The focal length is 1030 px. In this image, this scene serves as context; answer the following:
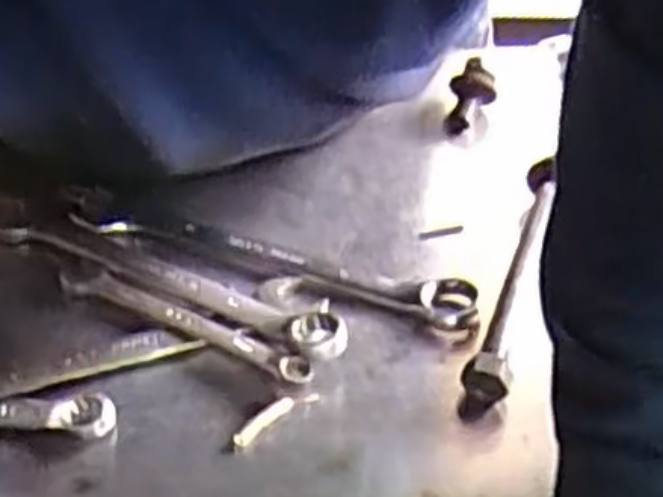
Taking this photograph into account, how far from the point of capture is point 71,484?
1.145ft

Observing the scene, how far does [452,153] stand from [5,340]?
288 mm

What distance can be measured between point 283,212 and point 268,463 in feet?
0.456

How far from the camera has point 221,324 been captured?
400 mm

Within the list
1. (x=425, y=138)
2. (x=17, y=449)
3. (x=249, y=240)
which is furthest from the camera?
(x=425, y=138)

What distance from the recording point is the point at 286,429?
375 mm

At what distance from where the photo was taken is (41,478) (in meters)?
0.350

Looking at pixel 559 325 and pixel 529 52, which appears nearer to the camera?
pixel 559 325

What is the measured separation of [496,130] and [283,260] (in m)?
0.203

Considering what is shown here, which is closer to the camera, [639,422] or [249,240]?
[639,422]

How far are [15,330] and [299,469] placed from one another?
128 mm

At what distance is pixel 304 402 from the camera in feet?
1.260

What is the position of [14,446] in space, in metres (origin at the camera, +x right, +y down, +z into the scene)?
(-0.111, 0.070, 0.356)

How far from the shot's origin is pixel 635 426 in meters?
0.287

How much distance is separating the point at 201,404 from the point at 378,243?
0.121 meters

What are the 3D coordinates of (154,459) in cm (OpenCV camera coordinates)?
(-6.2, 7.4, 35.8)

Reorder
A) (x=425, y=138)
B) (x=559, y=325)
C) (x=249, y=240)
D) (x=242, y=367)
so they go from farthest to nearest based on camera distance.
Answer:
(x=425, y=138) > (x=249, y=240) > (x=242, y=367) > (x=559, y=325)

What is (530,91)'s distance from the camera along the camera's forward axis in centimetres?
58.4

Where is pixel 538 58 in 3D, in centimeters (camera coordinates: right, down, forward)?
(11.5, -10.6, 58.3)

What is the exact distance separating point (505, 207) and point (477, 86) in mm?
88

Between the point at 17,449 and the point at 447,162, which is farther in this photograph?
the point at 447,162

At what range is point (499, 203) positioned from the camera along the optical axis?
0.585 m

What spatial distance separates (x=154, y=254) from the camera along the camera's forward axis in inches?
16.92
